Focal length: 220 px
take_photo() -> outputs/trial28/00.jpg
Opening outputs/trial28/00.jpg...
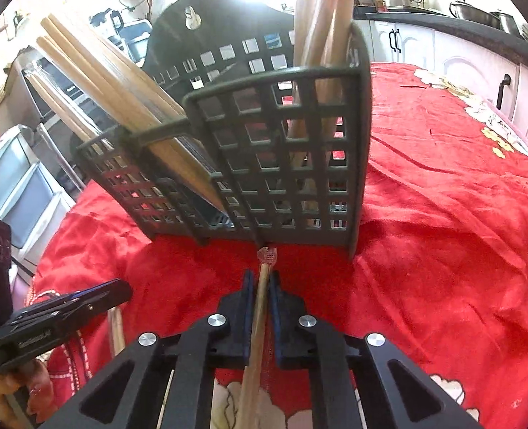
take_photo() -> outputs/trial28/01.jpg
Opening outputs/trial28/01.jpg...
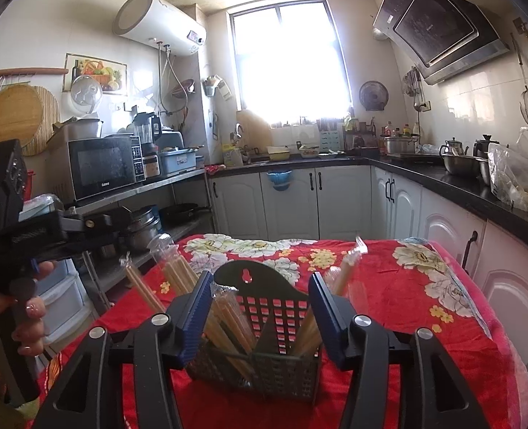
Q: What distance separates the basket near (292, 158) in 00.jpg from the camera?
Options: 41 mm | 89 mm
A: 89 mm
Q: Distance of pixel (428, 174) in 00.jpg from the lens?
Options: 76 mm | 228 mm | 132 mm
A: 132 mm
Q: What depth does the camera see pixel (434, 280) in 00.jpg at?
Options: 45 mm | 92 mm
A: 92 mm
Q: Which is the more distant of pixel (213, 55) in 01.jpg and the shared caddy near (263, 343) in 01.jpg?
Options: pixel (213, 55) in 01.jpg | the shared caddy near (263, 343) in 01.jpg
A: pixel (213, 55) in 01.jpg
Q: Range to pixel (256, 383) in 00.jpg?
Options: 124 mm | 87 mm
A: 87 mm
